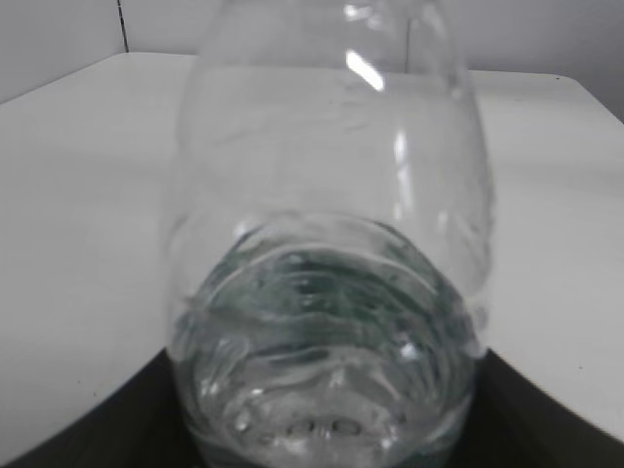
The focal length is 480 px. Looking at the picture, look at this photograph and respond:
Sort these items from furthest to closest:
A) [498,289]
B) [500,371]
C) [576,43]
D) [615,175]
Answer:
[576,43], [615,175], [498,289], [500,371]

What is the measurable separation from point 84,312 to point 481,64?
0.523m

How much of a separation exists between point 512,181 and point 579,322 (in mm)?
138

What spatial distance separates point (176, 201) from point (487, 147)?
246mm

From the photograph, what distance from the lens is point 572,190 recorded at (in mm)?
332

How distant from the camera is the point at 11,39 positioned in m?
0.470

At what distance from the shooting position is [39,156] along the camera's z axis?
1.207ft

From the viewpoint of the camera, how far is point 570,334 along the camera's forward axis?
0.220 m

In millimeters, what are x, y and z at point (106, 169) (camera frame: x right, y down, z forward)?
(-150, -36, 352)

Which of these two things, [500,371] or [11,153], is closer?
[500,371]

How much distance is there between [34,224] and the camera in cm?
29.1

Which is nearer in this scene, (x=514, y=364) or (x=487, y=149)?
(x=514, y=364)

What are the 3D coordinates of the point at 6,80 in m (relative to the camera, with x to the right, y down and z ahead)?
(-0.299, -0.135, 0.473)

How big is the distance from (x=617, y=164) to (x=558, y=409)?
351mm

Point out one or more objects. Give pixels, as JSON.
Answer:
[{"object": "bottle", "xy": [332, 283]}]

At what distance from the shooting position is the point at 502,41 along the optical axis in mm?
561

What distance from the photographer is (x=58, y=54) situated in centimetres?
53.1

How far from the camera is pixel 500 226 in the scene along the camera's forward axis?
0.967 feet
